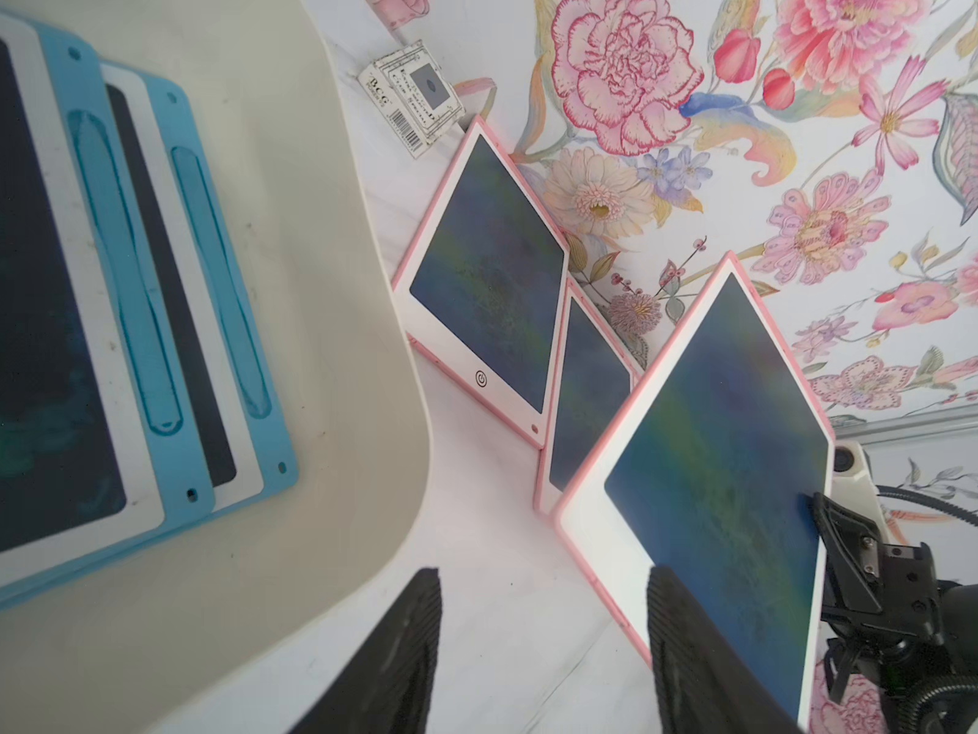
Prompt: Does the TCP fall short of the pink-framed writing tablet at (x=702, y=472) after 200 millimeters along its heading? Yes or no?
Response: no

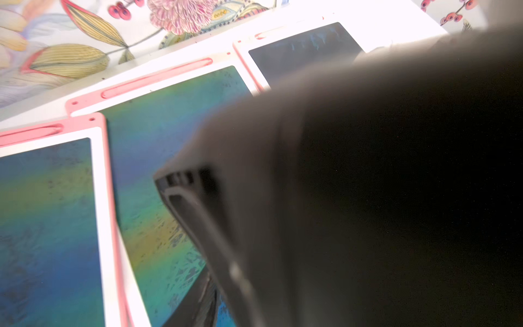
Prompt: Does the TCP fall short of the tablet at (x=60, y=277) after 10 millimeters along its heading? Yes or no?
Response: yes

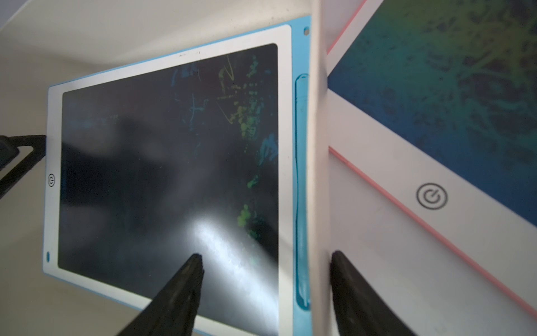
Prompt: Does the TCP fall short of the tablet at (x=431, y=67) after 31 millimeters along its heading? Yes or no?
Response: yes

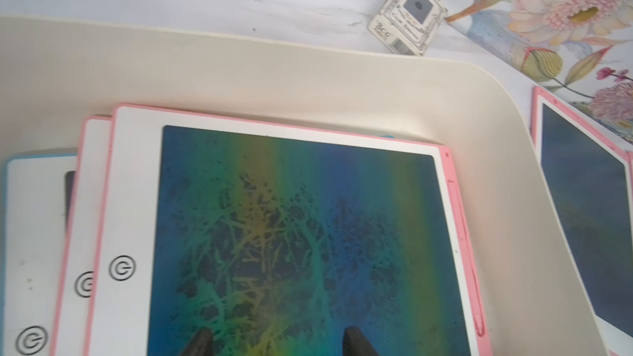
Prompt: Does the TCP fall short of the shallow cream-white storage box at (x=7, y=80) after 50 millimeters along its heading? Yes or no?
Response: yes

